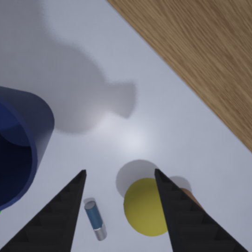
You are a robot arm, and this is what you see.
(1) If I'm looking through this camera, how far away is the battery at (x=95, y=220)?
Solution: 19 centimetres
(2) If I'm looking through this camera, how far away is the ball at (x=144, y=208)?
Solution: 15 centimetres
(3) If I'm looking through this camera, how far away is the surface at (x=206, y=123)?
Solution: 19 centimetres
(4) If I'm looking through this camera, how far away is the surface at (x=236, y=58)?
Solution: 92 centimetres
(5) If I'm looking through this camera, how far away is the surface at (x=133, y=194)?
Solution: 17 centimetres
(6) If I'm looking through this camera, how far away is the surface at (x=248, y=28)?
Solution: 89 centimetres
